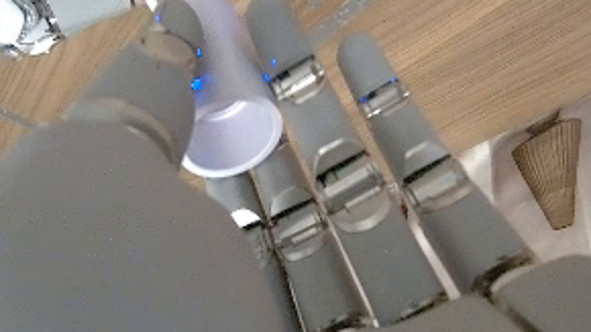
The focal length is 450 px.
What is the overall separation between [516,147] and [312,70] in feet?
1.683

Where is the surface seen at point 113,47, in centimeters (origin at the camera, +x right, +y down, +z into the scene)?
(-20.4, -11.9, 51.6)

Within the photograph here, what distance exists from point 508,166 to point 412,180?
507mm

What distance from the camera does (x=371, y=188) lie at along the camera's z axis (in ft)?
0.380

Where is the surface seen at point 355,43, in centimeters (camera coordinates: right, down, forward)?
(1.9, -3.5, 15.0)

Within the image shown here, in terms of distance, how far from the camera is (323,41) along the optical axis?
0.494m

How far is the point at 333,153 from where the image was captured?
0.121m

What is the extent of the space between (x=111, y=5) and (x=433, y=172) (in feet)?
0.591

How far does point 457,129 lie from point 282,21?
0.488 meters

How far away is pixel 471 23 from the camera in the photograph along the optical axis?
46.6 cm

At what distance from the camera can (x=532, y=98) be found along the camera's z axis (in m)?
0.537

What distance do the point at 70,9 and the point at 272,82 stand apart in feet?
0.443

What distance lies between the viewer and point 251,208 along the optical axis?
13.6 centimetres

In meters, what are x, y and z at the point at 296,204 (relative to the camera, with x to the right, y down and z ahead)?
(0.000, 0.011, 0.132)

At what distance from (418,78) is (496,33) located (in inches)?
3.37

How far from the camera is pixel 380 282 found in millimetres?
105

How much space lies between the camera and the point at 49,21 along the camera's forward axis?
215 mm

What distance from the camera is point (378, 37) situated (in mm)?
486
